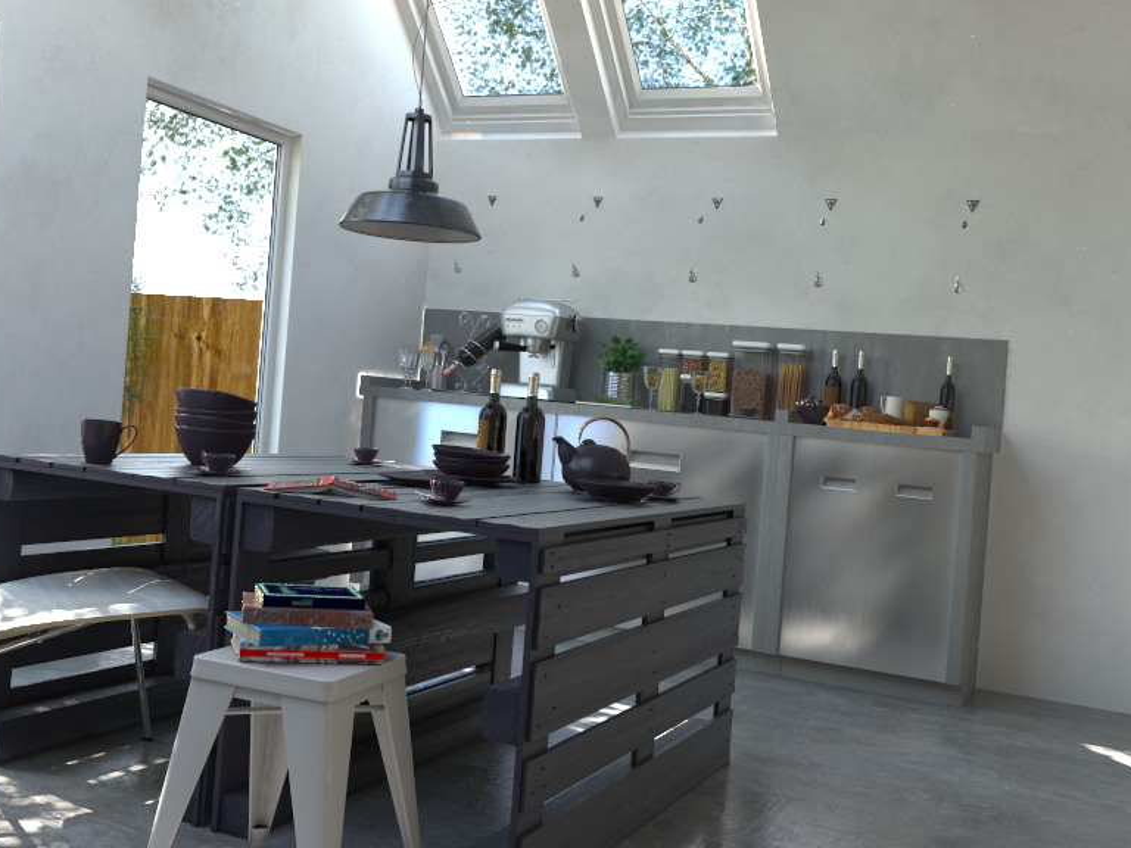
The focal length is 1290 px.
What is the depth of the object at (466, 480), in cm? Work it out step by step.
Endpoints: (426, 477), (517, 480)
Physical size ≈ 27.0 cm
Size in pixels = √((517 - 426)² + (480 - 477)²) = 91 px
Depth = focal length × physical size / size in pixels = 1290 × 27.0 / 91 = 382.7 cm
